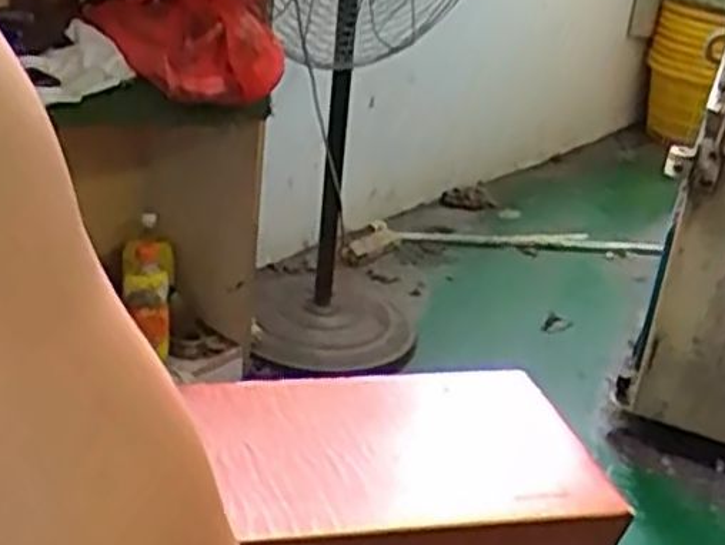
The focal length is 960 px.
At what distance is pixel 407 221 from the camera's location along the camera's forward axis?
2.83 metres

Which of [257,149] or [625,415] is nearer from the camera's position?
[257,149]

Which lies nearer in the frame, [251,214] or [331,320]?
[251,214]

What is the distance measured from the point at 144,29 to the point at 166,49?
71mm

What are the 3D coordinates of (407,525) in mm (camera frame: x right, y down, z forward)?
(35, 195, 746)

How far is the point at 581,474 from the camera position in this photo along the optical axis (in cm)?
82.8

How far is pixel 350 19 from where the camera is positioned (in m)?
1.79

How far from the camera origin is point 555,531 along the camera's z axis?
79.4 centimetres

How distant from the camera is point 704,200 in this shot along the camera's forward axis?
5.616ft

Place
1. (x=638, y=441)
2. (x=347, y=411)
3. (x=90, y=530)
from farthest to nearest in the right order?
(x=638, y=441), (x=347, y=411), (x=90, y=530)

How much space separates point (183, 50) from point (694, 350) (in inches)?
42.21

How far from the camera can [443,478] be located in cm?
80.8

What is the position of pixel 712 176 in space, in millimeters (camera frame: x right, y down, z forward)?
(605, -167, 1682)

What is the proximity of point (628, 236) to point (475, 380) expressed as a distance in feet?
6.11

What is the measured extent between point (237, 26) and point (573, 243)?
1.62 meters

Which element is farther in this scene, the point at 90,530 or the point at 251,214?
the point at 251,214

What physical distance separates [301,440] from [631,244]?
81.57 inches

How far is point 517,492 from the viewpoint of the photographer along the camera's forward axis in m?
0.80

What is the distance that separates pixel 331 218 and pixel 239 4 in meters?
0.64

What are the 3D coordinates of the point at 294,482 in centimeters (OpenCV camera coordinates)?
(-5.5, 17.0, 77.8)

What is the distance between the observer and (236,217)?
5.792ft

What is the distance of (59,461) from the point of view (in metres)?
0.26

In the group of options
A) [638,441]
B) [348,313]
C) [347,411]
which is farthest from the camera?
[348,313]
